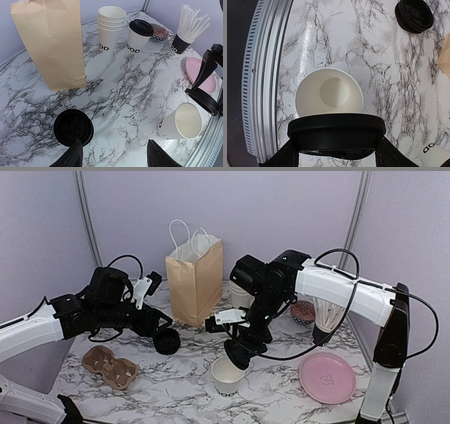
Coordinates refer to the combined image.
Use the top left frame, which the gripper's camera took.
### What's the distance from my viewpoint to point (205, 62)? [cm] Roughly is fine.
About 15 cm.

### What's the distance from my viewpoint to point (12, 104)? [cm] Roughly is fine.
About 28 cm.

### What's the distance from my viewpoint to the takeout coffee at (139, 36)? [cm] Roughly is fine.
About 36 cm.

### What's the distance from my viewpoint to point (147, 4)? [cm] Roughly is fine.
About 69 cm.

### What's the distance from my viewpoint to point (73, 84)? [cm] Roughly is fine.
About 32 cm.

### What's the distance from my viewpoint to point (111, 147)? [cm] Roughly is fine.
About 28 cm.

